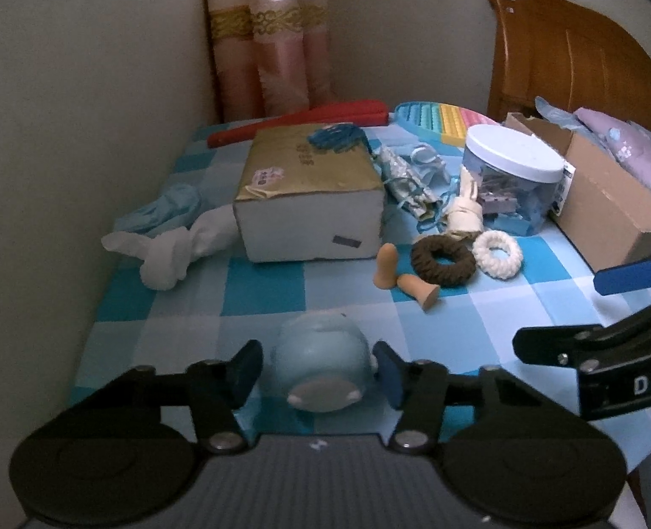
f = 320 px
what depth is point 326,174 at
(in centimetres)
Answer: roughly 20.1 centimetres
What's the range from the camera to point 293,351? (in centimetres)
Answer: roughly 12.8 centimetres
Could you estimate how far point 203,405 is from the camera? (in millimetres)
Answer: roughly 74 millimetres
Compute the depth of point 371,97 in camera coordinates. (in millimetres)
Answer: roughly 1084 millimetres
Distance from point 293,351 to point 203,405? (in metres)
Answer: roughly 0.057 metres
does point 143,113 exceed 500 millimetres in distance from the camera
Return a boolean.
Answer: false
